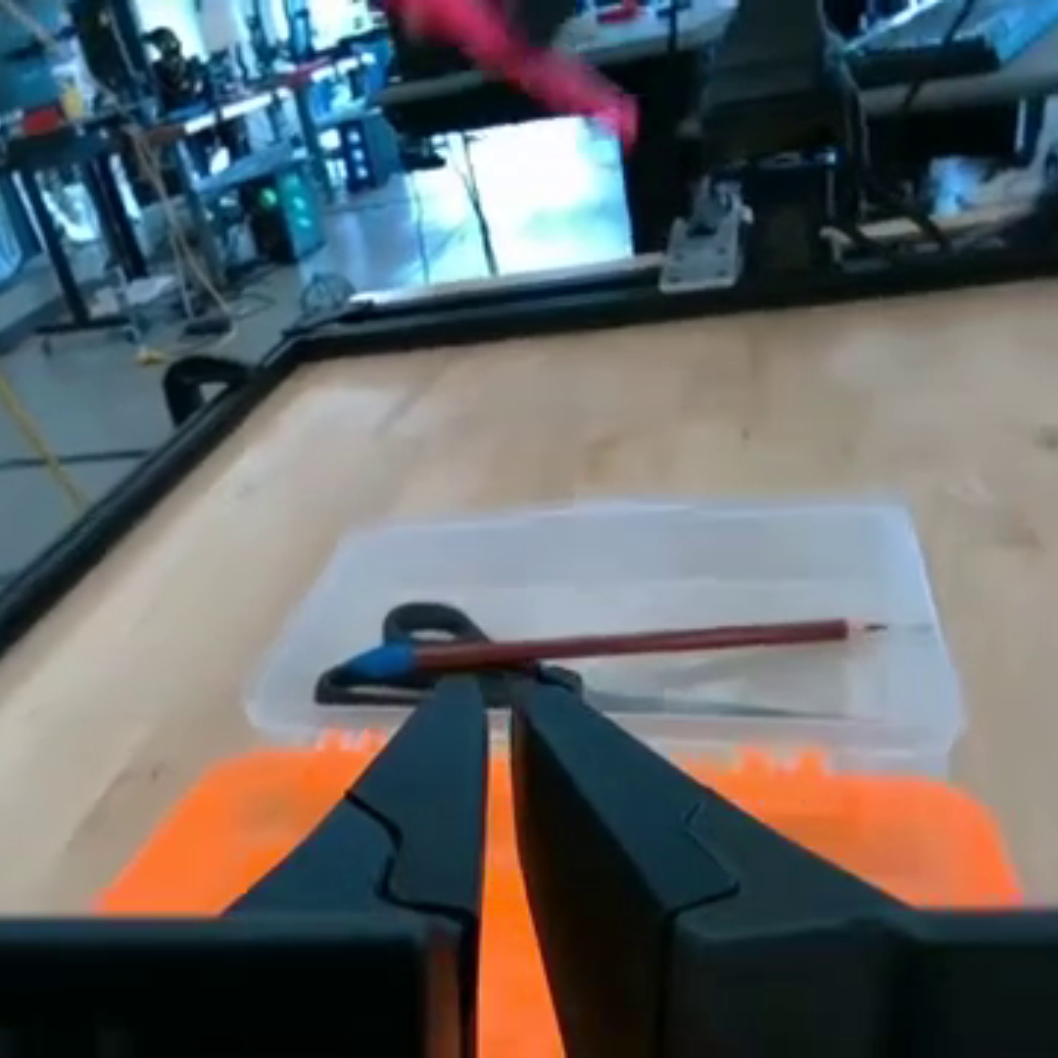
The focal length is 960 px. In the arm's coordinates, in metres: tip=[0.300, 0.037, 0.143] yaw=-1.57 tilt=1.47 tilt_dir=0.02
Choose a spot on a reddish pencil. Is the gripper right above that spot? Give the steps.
Reddish pencil: pixel (642, 639)
Spot straight below the gripper: below the picture
Error right in the picture ≈ 0.053 m
Error up in the picture ≈ 0.199 m
Picture right, in the arm's axes = (cos(yaw), sin(yaw)) = (cos(-1.57), sin(-1.57)) = (0.001, -1.000)
Picture up, in the arm's axes = (-sin(yaw), cos(yaw)) = (1.000, 0.001)
Move = error right * picture right + error up * picture up = 0.053 * (0.001, -1.000) + 0.199 * (1.000, 0.001) = (0.199, -0.053) m
New position = tip + move = (0.300, 0.037) + (0.199, -0.053) = (0.499, -0.016) m
Length of the move = sqrt(0.199^2 + (-0.053)^2) = 0.206 m
Lined up (within 0.02 m)? 0.206 >= 0.02, so no
